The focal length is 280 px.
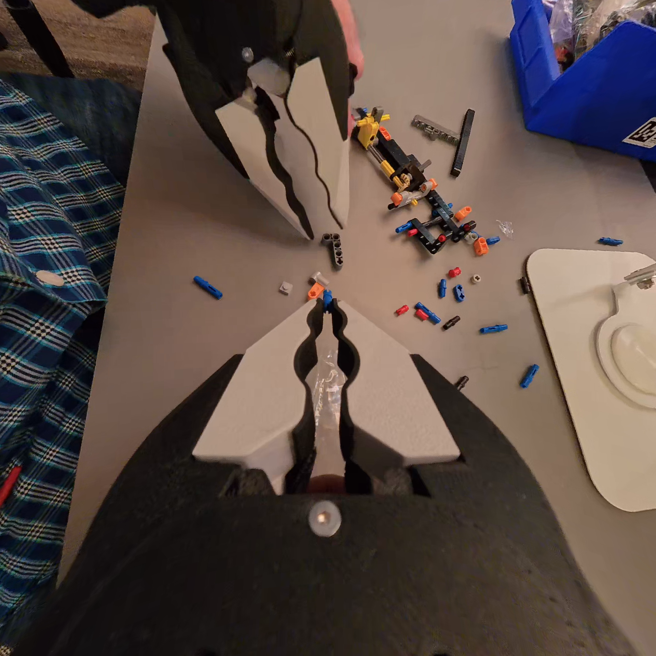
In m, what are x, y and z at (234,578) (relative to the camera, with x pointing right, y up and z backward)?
(-0.014, -0.039, -0.042)

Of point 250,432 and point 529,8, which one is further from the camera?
point 529,8

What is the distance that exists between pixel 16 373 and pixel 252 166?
17.8cm

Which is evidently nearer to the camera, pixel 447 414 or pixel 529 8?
pixel 447 414

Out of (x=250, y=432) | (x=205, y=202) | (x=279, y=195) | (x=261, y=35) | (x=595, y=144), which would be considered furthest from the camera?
(x=595, y=144)

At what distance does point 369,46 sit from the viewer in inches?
13.03

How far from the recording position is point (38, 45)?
41.7 centimetres

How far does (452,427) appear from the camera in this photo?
7.0 cm

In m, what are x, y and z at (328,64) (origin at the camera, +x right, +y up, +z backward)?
(0.000, 0.139, -0.145)

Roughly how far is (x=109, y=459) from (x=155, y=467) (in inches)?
5.96

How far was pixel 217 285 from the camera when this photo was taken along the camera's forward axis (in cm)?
21.3

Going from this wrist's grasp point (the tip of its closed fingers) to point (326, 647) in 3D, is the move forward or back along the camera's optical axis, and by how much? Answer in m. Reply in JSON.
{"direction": "back", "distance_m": 0.116}

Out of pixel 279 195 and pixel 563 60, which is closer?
pixel 279 195

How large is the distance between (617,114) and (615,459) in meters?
0.36

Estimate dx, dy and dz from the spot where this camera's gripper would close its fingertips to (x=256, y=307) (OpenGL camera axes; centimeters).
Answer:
(-5.5, 0.1, -6.0)

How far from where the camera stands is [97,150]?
0.24 m

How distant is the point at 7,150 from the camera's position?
0.18 metres

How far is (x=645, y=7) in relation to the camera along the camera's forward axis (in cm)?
24.1

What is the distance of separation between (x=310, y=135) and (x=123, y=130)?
8.63 inches

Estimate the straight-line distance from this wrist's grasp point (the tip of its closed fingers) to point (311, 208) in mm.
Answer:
134

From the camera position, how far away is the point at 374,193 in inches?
10.45

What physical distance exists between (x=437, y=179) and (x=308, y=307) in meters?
0.25

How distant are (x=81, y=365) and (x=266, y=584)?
0.757ft

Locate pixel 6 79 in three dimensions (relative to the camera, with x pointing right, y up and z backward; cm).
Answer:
(-27.3, 21.2, -23.4)

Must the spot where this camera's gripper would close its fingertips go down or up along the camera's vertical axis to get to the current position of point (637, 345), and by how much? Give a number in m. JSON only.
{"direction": "down", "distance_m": 0.030}

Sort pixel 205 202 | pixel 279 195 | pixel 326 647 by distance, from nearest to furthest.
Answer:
pixel 326 647 → pixel 279 195 → pixel 205 202

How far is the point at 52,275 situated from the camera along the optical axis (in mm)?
152
